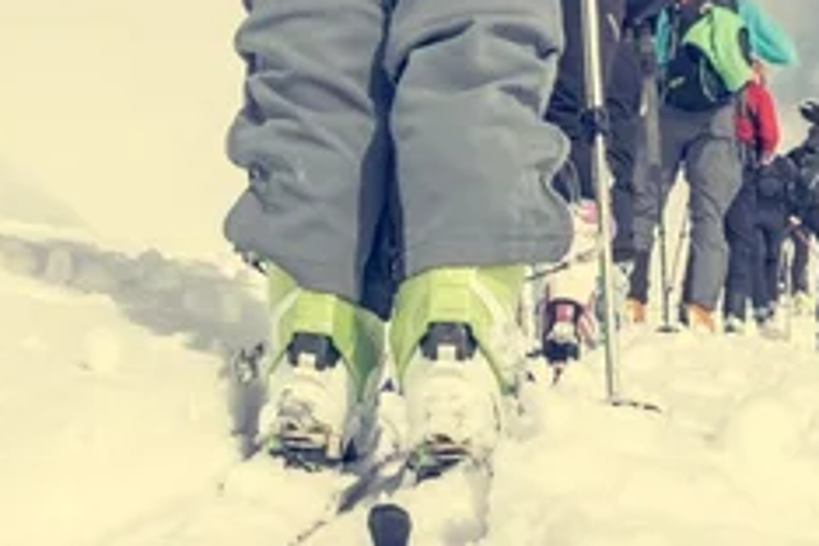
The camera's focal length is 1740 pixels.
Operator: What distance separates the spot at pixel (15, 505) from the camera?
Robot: Around 1.63 meters.
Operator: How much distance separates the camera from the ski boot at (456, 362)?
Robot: Around 1.71 meters.
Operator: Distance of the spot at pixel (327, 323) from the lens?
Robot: Around 1.80 meters.
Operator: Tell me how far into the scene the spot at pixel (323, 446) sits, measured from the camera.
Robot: Around 1.75 meters.
